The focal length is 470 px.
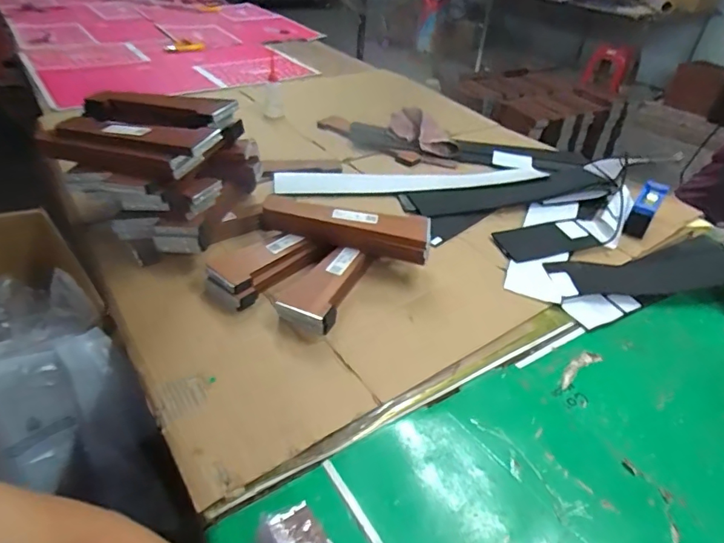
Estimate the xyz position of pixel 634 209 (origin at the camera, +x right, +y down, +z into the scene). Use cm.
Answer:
(54.7, -12.4, 97.4)

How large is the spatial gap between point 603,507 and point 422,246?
43.8cm

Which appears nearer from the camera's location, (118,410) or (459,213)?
(118,410)

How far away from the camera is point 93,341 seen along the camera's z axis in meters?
0.710

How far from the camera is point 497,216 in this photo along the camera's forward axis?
101.8 cm

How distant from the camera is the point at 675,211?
105.3cm

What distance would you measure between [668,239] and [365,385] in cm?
74.7

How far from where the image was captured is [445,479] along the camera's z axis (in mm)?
565

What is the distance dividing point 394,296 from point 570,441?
342mm

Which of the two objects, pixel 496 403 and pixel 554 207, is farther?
pixel 554 207

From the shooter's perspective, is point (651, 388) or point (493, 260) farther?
point (493, 260)

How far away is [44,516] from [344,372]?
420mm

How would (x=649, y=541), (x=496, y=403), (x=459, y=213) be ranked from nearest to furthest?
1. (x=649, y=541)
2. (x=496, y=403)
3. (x=459, y=213)

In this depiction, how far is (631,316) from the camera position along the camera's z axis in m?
0.809

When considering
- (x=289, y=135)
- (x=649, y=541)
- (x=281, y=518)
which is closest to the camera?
(x=281, y=518)

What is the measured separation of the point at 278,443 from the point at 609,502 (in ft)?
1.293

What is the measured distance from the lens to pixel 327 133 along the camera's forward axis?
52.21 inches

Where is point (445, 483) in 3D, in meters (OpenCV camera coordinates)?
(0.098, 0.250, 0.561)

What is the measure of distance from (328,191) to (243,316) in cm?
40.5

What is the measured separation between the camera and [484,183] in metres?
1.090

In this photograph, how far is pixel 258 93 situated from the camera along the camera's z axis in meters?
1.448

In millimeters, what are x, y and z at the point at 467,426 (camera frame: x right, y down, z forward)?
(139, 206, 630)

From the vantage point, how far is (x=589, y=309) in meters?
0.811
